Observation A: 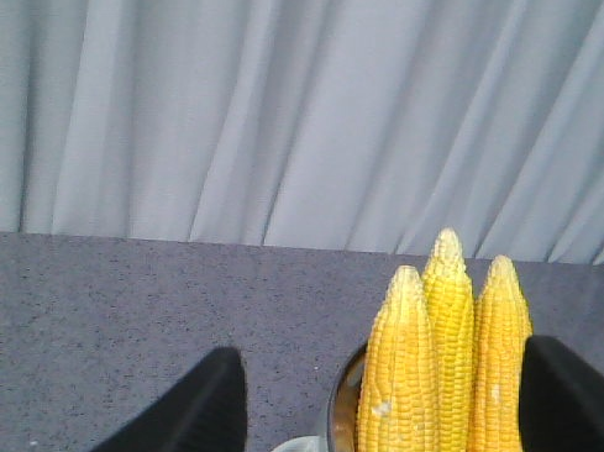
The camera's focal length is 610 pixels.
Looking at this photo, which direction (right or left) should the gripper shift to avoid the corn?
left
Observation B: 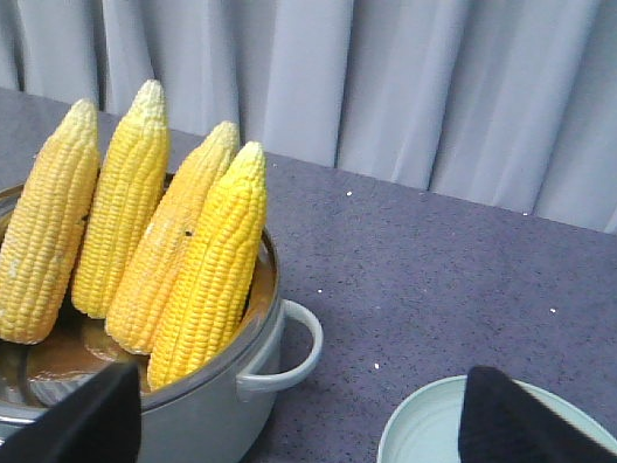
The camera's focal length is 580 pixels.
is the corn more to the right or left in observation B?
left
